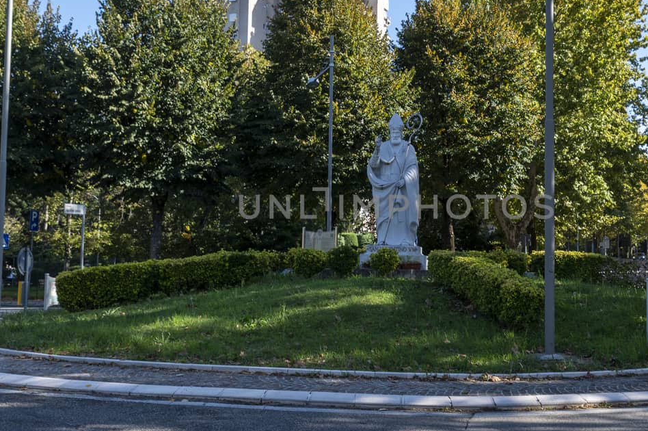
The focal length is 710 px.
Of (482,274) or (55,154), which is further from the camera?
(55,154)

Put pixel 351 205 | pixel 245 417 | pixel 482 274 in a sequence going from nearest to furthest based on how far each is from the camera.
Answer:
pixel 245 417 < pixel 482 274 < pixel 351 205

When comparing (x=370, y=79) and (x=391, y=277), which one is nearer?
(x=391, y=277)

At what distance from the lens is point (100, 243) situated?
54.9 m

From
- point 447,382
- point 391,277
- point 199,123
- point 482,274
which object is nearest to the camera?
point 447,382

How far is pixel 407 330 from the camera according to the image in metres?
12.2

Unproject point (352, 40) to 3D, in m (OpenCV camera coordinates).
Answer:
(1.29, -7.83, 31.47)

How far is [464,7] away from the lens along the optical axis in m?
33.2

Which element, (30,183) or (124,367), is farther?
(30,183)

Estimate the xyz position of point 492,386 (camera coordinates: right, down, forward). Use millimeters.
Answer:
(2239, 2273, 9263)

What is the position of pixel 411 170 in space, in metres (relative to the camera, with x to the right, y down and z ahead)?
(2.34, -1.20, 18.76)

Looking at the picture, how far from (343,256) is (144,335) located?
7329mm

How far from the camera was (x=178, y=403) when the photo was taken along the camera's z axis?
869 cm

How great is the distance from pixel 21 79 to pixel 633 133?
28.3 meters

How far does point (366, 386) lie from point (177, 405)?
2.41 meters

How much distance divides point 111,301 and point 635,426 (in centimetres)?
1303

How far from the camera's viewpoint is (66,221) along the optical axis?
179 ft

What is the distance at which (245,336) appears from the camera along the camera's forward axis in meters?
12.1

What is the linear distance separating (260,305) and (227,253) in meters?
5.61

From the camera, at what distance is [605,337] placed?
37.7 feet

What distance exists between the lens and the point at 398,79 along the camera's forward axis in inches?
1178

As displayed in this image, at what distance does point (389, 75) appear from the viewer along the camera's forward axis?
30621 millimetres

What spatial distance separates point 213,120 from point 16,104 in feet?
24.6
